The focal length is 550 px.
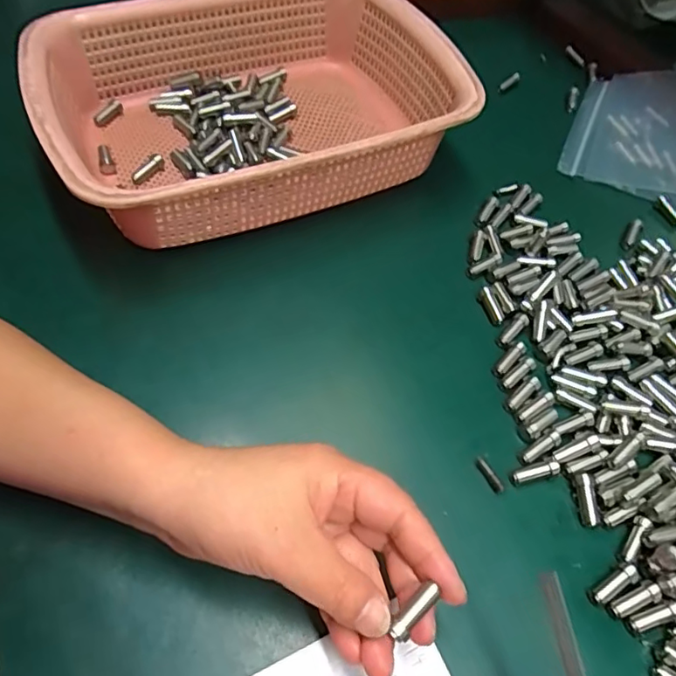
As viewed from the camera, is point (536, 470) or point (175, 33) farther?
point (175, 33)

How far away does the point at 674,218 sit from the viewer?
1.494 ft

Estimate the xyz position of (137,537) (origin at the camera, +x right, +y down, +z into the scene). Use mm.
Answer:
(-102, 101, 277)

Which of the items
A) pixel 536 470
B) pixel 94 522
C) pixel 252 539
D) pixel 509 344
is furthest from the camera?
pixel 509 344

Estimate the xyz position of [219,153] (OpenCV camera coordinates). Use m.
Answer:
(-0.091, -0.141, 0.420)

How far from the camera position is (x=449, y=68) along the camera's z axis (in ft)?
1.35

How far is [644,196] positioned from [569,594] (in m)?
0.33

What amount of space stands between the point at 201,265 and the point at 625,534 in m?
0.30

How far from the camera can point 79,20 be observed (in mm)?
408

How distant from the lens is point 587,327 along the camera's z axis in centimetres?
37.8

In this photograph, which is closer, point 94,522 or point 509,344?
point 94,522

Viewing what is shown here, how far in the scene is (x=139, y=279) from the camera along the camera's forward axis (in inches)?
14.44

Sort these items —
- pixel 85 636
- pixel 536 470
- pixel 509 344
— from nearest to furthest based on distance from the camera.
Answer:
pixel 85 636 < pixel 536 470 < pixel 509 344

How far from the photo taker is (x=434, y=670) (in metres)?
0.26

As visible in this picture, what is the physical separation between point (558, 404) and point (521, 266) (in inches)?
4.41

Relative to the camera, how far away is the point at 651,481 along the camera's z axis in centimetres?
30.6

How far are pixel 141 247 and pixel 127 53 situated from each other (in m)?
0.18

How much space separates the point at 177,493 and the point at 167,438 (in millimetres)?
29

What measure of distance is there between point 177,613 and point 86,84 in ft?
1.31

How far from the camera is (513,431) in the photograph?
13.04 inches

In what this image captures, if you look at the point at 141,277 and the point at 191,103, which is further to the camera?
the point at 191,103

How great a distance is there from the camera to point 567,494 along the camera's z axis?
0.31 metres

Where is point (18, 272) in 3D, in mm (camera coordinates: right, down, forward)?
(-208, -43, 355)
